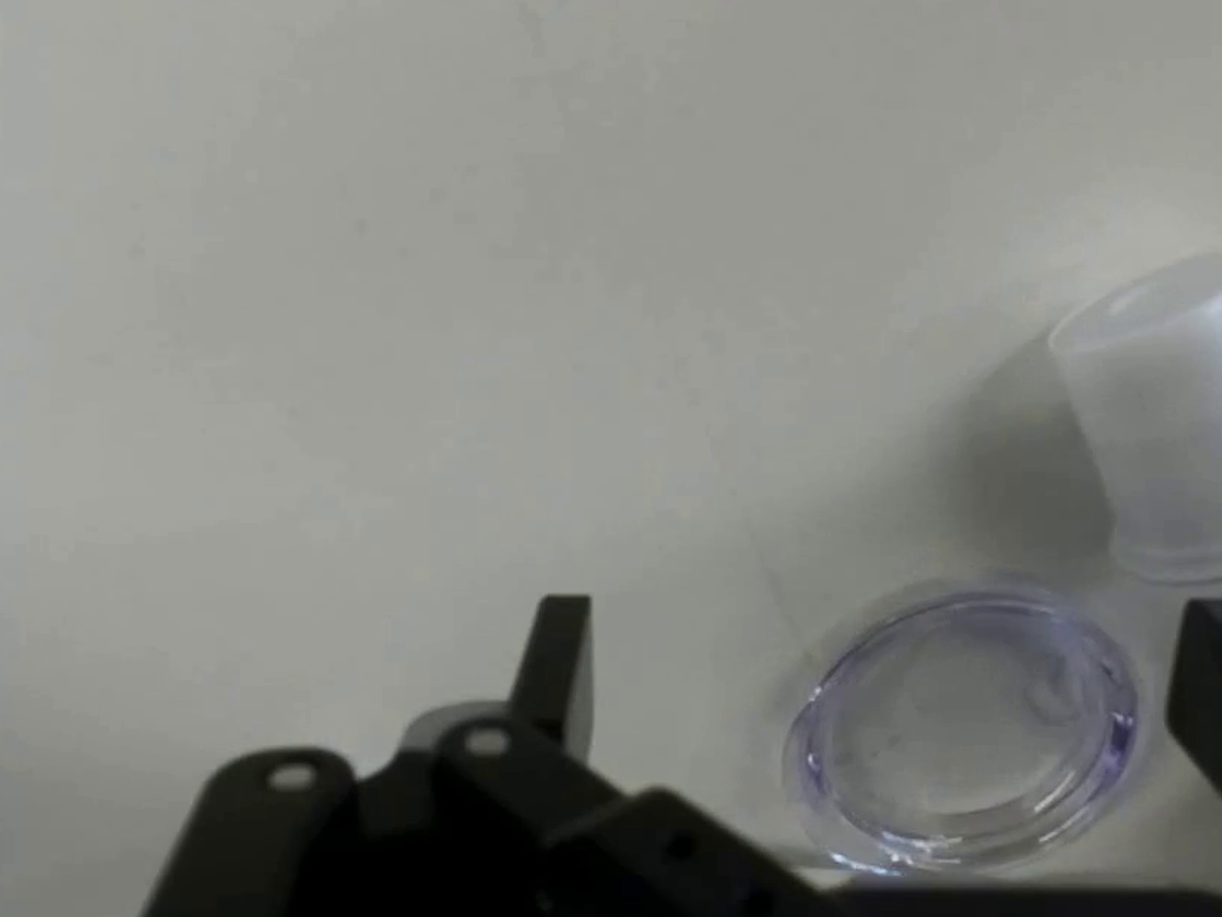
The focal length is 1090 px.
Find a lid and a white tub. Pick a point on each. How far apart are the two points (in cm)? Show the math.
Lid: at (966, 726), depth ≈ 25.8 cm
White tub: at (1216, 419), depth ≈ 18.2 cm
Offset in the image plane ≈ 7.0 cm
Depth offset = 25.8 - 18.2 = 7.6 cm
Distance = √(offset in the image plane² + depth offset²) = √(7.0² + 7.6²) = 10.3 cm
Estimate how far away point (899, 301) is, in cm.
21.2
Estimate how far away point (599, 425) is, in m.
0.223
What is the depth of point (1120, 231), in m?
0.207
